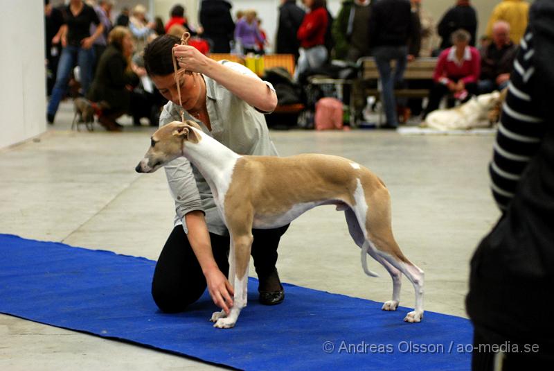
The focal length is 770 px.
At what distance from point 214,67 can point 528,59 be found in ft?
5.82

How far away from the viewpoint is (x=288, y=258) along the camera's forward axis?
429 centimetres

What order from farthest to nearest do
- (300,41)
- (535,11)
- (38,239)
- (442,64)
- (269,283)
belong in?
(300,41) → (442,64) → (38,239) → (269,283) → (535,11)

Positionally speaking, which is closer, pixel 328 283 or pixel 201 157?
pixel 201 157

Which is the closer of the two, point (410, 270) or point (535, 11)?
point (535, 11)

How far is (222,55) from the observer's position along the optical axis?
1220 cm

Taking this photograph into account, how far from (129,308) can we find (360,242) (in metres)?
1.03

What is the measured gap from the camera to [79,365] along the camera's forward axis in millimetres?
2656

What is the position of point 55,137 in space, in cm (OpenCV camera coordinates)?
(-293, -63, 1020)

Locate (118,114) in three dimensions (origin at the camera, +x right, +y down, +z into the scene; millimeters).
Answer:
(-2290, -1032, 11141)

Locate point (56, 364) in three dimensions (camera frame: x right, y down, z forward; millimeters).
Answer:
(-763, 618, 2664)

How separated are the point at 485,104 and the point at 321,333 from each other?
9031 mm

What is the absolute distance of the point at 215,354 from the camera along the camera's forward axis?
271cm

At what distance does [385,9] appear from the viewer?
36.5 ft

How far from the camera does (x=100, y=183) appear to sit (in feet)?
22.1

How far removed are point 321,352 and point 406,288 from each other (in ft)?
3.56

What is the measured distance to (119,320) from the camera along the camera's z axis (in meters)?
3.14

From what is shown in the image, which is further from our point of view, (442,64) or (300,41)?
(300,41)

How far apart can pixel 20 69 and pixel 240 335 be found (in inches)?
279

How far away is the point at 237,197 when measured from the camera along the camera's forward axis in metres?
2.90

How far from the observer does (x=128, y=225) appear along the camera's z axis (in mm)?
5117

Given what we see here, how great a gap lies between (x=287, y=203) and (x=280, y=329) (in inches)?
19.5

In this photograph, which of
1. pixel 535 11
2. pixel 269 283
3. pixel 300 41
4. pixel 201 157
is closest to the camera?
pixel 535 11
